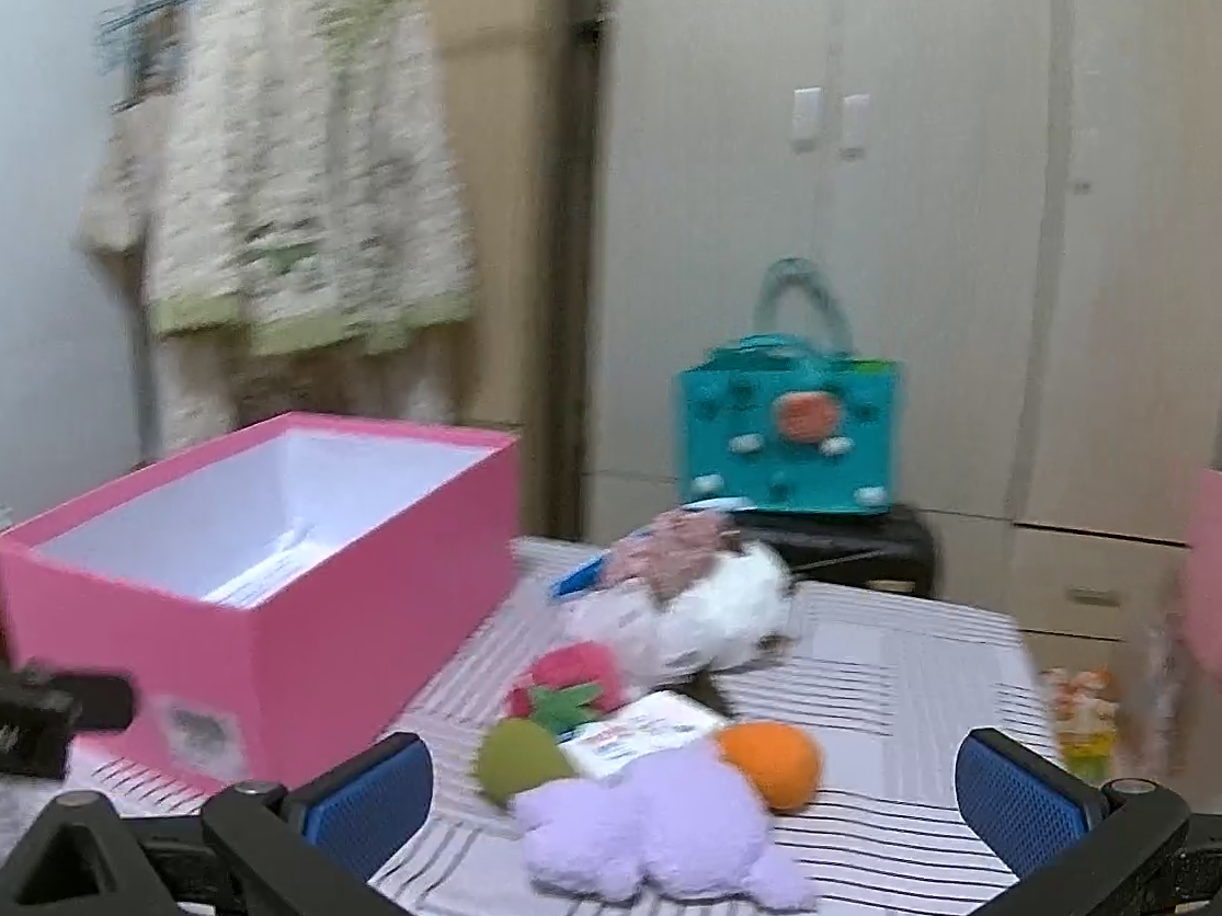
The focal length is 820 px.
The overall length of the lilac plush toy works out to 10.3 centimeters.
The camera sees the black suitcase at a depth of 107.9 centimeters.
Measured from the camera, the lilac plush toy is 31.0 centimeters away.
